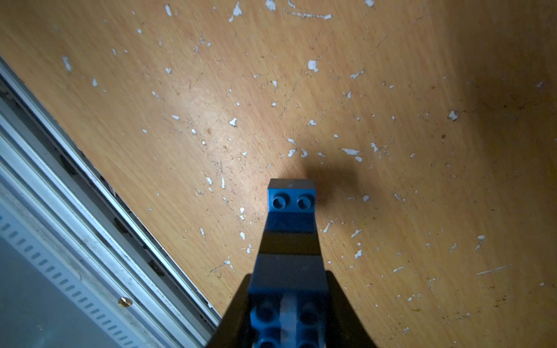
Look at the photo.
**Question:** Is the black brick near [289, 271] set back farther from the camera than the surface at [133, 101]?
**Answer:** nope

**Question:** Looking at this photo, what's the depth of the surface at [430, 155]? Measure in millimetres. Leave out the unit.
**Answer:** 164

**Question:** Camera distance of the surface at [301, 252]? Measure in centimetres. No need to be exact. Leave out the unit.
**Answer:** 9

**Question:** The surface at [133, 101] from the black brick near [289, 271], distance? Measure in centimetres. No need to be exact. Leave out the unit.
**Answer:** 19

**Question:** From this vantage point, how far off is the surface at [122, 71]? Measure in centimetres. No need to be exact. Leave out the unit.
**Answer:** 17

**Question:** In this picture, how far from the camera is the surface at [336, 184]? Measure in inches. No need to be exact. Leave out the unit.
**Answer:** 7

